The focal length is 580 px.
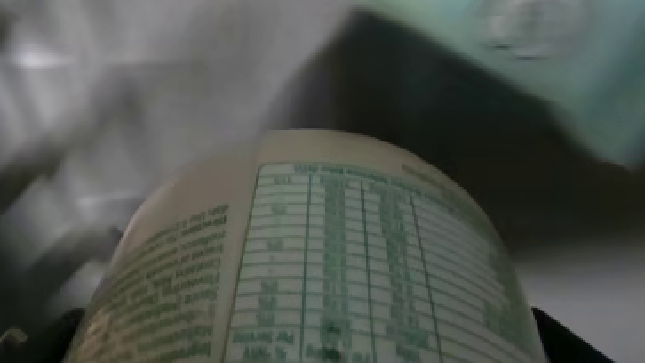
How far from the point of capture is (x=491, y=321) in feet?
0.243

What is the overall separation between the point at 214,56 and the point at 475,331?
0.249 ft

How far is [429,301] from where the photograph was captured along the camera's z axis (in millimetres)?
70

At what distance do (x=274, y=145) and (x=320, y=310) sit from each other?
0.032 metres

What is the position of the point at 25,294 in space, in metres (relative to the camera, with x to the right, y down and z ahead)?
(-0.083, 0.031, 0.158)

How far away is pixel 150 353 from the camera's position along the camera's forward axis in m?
0.065

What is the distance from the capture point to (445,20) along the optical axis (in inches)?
3.38

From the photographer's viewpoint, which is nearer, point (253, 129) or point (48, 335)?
point (48, 335)

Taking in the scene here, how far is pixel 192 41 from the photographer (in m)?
0.116

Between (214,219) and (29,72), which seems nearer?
(214,219)

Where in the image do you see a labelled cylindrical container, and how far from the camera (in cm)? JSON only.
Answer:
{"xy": [324, 260], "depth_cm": 7.1}

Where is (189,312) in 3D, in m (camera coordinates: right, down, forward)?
(-0.016, 0.015, 0.067)

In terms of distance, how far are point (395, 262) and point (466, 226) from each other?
1.8 cm

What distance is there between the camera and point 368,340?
0.063 meters

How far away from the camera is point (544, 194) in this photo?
0.124 metres

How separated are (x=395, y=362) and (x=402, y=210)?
0.024m

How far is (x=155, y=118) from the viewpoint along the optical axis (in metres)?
0.130
